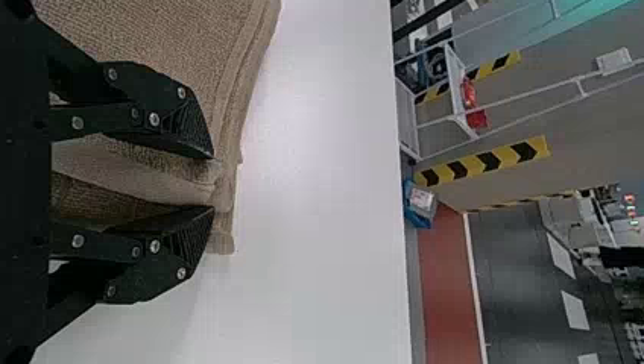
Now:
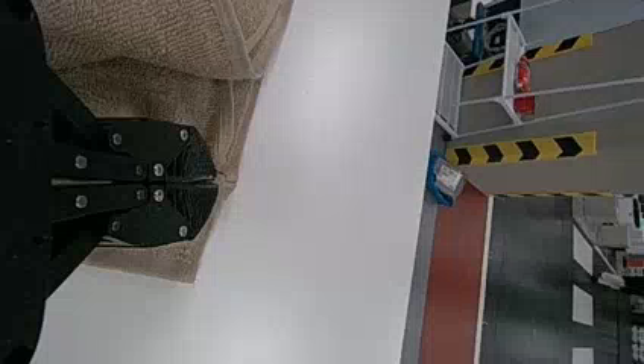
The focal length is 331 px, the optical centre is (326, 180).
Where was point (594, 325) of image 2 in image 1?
[591, 329]
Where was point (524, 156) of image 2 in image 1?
[487, 167]
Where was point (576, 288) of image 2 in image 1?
[565, 295]
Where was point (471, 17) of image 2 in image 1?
[411, 51]
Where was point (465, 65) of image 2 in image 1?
[415, 94]
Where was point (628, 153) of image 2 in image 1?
[577, 149]
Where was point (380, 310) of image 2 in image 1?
[379, 309]
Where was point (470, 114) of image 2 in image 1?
[428, 136]
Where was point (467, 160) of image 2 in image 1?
[434, 180]
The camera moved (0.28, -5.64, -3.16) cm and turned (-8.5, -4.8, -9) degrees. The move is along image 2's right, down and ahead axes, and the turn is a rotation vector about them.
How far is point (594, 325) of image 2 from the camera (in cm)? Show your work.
Match in image 1: (591, 329)
Lens distortion: small
Corrected for the turn = (591, 329) rotated by (8.5, 4.8, 9) degrees = (597, 322)
Disparity in x = 597 - 594 = 3 px, too small to triangulate
Estimated depth ≈ 655.6 cm
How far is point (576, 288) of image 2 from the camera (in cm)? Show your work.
Match in image 1: (565, 295)
Lens distortion: small
Corrected for the turn = (565, 295) rotated by (8.5, 4.8, 9) degrees = (579, 286)
Disparity in x = 579 - 576 = 3 px, too small to triangulate
Estimated depth ≈ 544.8 cm
